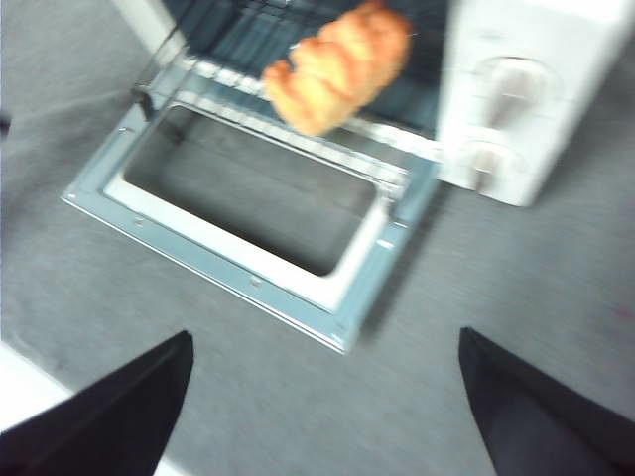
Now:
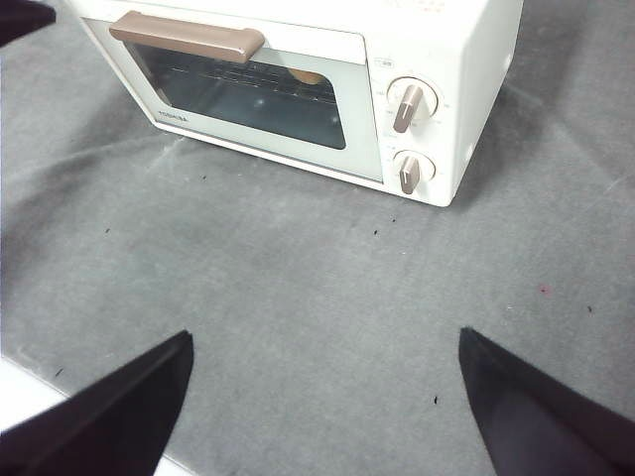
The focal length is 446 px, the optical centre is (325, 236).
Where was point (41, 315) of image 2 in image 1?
[40, 296]
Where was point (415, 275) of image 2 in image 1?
[471, 283]
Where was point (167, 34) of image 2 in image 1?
out of view
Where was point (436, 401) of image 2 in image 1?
hidden
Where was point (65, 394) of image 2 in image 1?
[70, 390]
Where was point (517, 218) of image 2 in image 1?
[600, 222]
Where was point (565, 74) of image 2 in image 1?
out of view
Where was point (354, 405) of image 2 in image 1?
[395, 434]
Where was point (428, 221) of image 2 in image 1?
[489, 217]
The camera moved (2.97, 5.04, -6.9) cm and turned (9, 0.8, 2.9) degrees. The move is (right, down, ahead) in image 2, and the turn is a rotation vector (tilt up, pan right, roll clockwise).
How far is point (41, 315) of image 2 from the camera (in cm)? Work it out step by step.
Same point in image 1: (40, 296)
Lens distortion: small
Without the rotation = (40, 296) rotated by (-9, -0.8, -2.9) degrees = (26, 386)
Shift in y = 386 - 315 = 71 px
Pixels from centre = 386 - 236 = 150 px
Depth = (focal length * move down - pixels from centre * move ahead) / shift = (446 * 5.04 - 150 * (-6.9)) / 71 = (2247.84 - (-1035)) / 71 = 3282.84 / 71 = 46.2 cm
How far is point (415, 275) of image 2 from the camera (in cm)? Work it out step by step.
Same point in image 1: (471, 283)
Lens distortion: small
Without the rotation = (471, 283) rotated by (-9, -0.8, -2.9) degrees = (472, 348)
Shift in y = 348 - 275 = 73 px
Pixels from centre = 348 - 236 = 112 px
Depth = (focal length * move down - pixels from centre * move ahead) / shift = (446 * 5.04 - 112 * (-6.9)) / 73 = (2247.84 - (-772.8)) / 73 = 3020.64 / 73 = 41.4 cm
